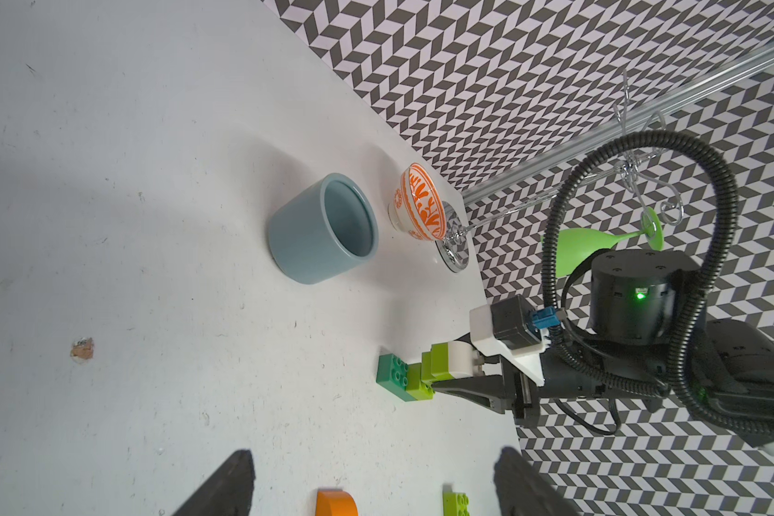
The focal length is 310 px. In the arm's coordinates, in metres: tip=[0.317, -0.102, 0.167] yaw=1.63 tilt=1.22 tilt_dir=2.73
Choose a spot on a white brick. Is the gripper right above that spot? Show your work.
White brick: pixel (460, 359)
Where the gripper would land: (157, 462)
Error right in the image ≈ 0.228 m
Error up in the image ≈ 0.091 m
Image right, in the arm's axes = (cos(yaw), sin(yaw)) = (cos(1.63), sin(1.63)) = (-0.059, 0.998)
Image up, in the arm's axes = (-sin(yaw), cos(yaw)) = (-0.998, -0.059)
Move = error right · image right + error up · image up = 0.228 · (-0.059, 0.998) + 0.091 · (-0.998, -0.059) = (-0.104, 0.222) m
Target = tip + move = (0.317, -0.102) + (-0.104, 0.222) = (0.213, 0.120) m
Distance to move = √((-0.104)² + 0.222²) = 0.245 m
Lined up (within 0.02 m)? 0.245 ≥ 0.02, so no
